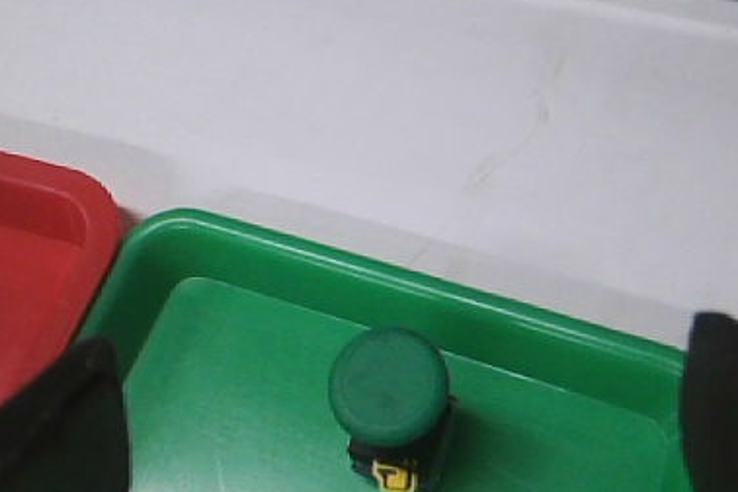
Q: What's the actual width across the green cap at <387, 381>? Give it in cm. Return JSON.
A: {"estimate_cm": 3.7}
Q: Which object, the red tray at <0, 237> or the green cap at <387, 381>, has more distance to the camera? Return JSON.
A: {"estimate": "red tray"}
